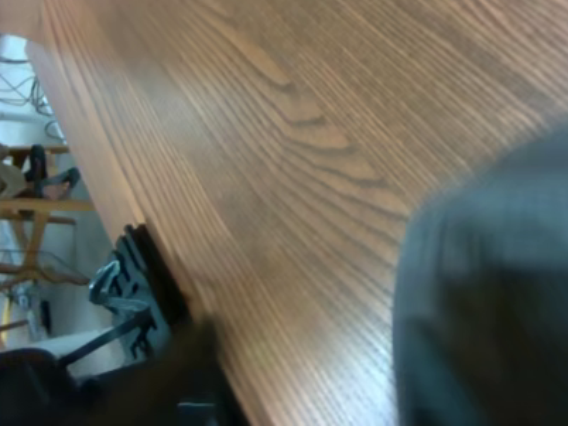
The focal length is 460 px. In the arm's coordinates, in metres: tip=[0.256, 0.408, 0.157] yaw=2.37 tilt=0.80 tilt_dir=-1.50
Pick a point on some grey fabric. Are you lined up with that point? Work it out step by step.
Grey fabric: at (564, 256)
Spot straight below the gripper: (498, 266)
Offset right in the picture ≈ 0.026 m
Offset up in the picture ≈ 0.006 m
Picture right, in the arm's axes = (cos(yaw), sin(yaw)) = (cos(2.37), sin(2.37)) = (-0.717, 0.697)
Picture up, in the arm's axes = (-sin(yaw), cos(yaw)) = (-0.697, -0.717)
Move = offset right * picture right + offset up * picture up = 0.026 * (-0.717, 0.697) + 0.006 * (-0.697, -0.717) = (-0.023, 0.014) m
Target = tip + move = (0.256, 0.408) + (-0.023, 0.014) = (0.233, 0.422) m
Distance to move = sqrt((-0.023)^2 + 0.014^2) = 0.027 m
Lined up (within 0.02 m)? 0.027 >= 0.02, so no
